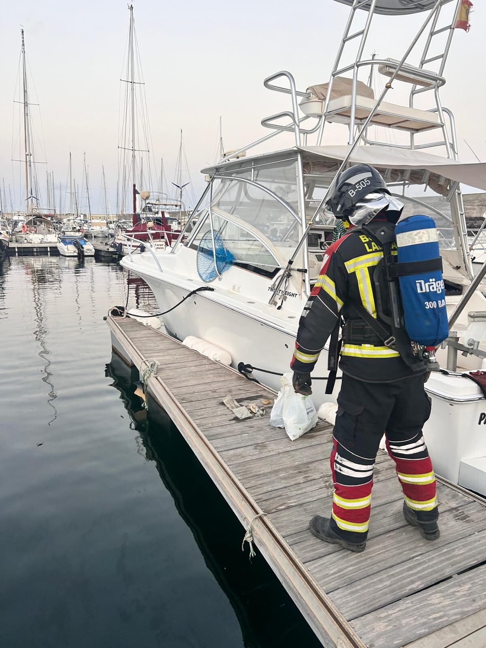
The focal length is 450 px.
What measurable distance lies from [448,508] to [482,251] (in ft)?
24.0

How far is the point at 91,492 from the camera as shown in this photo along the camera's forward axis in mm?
3787

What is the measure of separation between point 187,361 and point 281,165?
8.33 feet

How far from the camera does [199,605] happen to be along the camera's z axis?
267 centimetres

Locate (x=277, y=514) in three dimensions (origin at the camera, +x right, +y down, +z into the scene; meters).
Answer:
(0.19, 1.08, 2.55)

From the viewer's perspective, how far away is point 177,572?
2.91m

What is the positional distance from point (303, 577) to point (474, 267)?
4.70m

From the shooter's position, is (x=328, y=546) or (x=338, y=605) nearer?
(x=338, y=605)

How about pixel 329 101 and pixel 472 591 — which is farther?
pixel 329 101

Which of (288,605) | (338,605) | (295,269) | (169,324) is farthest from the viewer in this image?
(169,324)

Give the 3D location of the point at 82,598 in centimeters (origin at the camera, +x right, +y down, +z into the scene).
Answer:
(-95, 163, 267)

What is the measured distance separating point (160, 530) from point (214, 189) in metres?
4.29

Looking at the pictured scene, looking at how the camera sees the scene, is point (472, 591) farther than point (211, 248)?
No

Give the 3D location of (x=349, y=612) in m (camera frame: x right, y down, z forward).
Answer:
(0.45, 1.20, 1.88)

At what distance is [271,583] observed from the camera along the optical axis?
2861 millimetres

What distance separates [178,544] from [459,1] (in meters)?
5.06

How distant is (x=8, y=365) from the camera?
7.04 metres

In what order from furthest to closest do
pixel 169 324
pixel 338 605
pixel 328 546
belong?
pixel 169 324
pixel 328 546
pixel 338 605

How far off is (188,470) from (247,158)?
340cm

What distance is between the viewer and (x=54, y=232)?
3706cm

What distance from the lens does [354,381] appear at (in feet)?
6.90

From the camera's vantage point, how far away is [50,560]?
117 inches

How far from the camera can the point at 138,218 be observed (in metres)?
27.5
